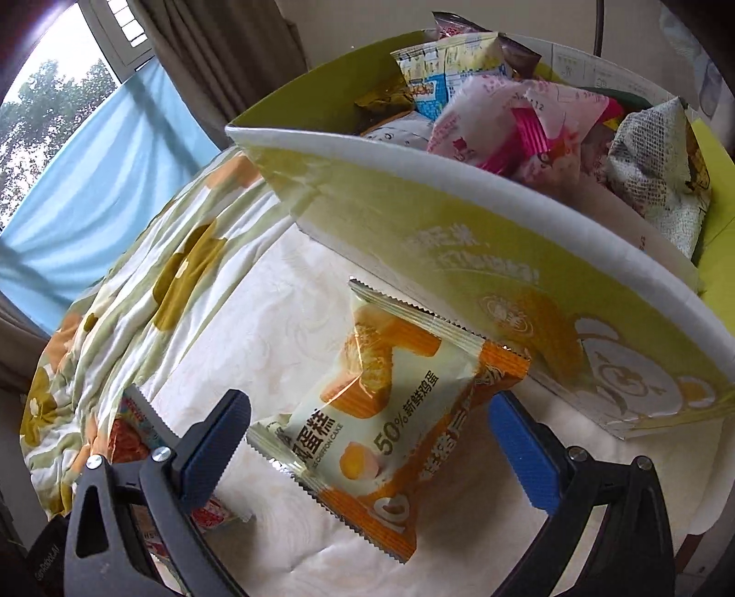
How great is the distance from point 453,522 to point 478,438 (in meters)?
0.05

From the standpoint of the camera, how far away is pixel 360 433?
0.10 meters

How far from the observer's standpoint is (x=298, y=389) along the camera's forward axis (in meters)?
0.18

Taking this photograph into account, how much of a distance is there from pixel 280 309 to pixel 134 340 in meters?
0.65

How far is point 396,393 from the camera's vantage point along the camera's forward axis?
10.7 cm

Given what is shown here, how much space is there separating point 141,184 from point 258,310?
4.533 feet

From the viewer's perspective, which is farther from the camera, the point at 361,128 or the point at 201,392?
the point at 361,128

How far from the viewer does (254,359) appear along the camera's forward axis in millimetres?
203

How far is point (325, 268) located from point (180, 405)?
0.587 feet

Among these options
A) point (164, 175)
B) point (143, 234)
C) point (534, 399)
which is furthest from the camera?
point (164, 175)

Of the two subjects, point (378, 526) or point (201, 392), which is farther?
point (201, 392)

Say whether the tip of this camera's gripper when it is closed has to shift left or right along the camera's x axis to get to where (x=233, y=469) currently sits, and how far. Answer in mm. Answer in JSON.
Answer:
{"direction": "left", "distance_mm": 97}

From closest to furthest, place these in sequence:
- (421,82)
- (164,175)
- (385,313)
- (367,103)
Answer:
(385,313)
(421,82)
(367,103)
(164,175)

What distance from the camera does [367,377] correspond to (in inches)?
4.32

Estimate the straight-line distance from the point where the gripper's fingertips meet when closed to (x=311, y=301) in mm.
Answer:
109

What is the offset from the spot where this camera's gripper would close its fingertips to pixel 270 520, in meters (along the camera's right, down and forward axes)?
(-0.065, 0.100, 0.010)

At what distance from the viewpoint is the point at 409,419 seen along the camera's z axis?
103mm

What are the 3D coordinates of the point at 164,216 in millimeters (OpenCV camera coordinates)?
(-713, -335, 758)

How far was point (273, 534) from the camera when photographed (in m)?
0.13

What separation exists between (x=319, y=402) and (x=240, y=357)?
0.418 ft

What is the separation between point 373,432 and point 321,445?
0.070ft

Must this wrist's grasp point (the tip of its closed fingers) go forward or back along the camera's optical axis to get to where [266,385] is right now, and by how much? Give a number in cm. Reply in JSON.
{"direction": "forward", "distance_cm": 6.0}

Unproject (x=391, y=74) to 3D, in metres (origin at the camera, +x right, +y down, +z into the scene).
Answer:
(0.028, -0.280, 0.243)

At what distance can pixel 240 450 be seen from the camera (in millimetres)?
168

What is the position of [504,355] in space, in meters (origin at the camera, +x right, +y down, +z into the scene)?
(0.055, 0.017, 0.103)

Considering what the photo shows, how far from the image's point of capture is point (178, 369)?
223 mm

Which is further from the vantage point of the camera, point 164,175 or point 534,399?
point 164,175
